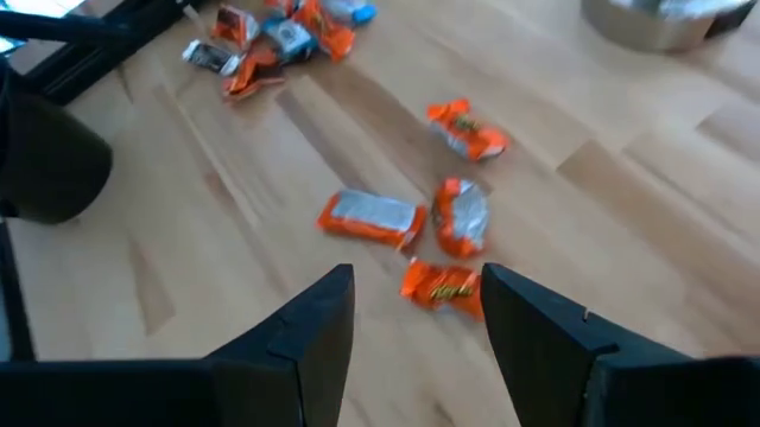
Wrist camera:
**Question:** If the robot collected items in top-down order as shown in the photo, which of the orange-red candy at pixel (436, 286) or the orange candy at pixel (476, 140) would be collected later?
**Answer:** The orange-red candy

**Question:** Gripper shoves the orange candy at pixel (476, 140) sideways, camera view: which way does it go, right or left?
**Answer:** Right

